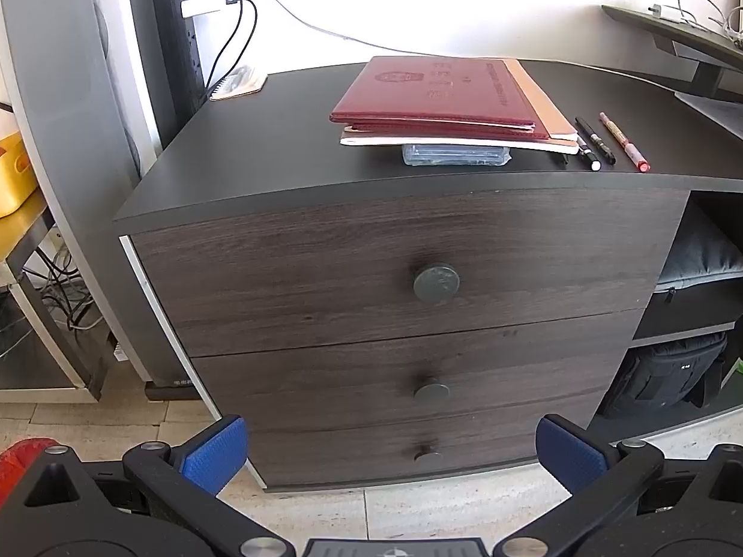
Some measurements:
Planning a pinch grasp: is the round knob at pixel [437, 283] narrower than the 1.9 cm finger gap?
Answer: No
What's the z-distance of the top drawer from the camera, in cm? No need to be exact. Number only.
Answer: 43
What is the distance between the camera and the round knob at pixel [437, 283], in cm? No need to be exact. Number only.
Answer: 43
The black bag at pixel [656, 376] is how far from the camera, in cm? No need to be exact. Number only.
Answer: 69
